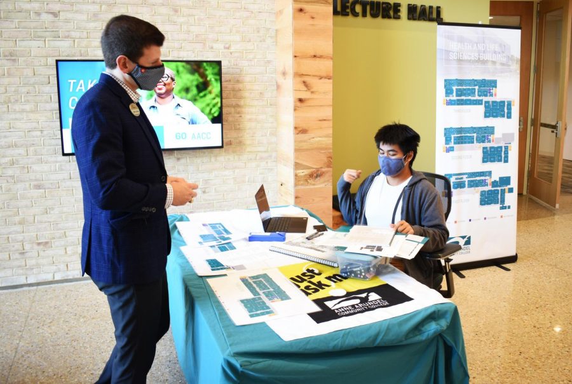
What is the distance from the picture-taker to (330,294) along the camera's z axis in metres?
1.87

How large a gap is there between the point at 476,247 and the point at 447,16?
225 cm

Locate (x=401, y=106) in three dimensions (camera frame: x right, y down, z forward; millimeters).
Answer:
(1126, -834, 4941)

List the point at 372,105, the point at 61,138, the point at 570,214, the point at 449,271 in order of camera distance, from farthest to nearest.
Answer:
the point at 570,214 > the point at 372,105 > the point at 61,138 > the point at 449,271

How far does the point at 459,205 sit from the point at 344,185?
5.85ft

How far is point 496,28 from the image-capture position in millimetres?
4199

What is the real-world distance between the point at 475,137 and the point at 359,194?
5.93 feet

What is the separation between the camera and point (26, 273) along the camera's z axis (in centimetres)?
417

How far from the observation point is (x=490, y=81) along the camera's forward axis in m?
4.26

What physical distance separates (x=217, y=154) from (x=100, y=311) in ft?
5.41

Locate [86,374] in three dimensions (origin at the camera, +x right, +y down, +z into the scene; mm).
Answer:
(-1126, 1029, 2852)

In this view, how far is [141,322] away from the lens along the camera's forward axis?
193cm

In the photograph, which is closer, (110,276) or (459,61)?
(110,276)

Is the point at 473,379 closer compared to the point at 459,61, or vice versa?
the point at 473,379

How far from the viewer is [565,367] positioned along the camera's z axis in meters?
2.86

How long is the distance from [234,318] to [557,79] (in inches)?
250

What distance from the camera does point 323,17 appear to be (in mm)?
4117

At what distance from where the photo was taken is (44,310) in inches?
147

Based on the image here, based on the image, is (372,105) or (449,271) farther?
(372,105)

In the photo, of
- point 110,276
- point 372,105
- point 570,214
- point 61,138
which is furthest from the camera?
point 570,214

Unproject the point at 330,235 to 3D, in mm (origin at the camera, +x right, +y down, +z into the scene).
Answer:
(216, 210, 2443)

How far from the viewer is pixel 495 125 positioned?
170 inches

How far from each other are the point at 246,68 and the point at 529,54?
436 cm
